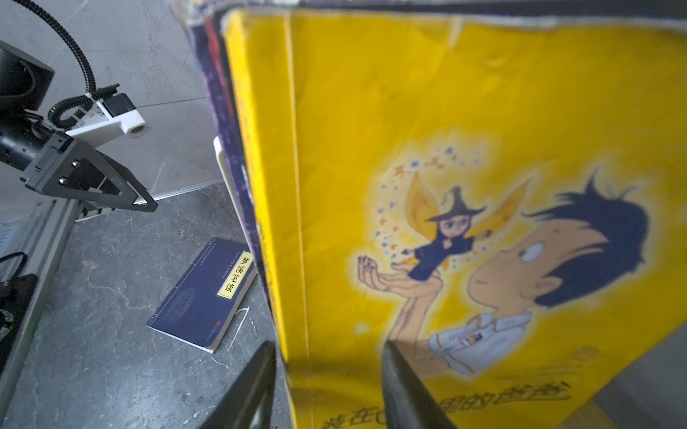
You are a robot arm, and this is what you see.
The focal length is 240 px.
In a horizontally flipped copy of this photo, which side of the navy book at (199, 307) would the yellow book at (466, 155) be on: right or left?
Left.

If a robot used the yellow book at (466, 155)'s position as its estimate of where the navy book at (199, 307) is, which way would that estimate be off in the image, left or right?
Right.

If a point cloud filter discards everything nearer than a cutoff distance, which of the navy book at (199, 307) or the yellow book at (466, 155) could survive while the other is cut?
The navy book.

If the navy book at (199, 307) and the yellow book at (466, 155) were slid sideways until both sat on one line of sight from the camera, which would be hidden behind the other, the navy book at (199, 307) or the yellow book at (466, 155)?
The navy book.

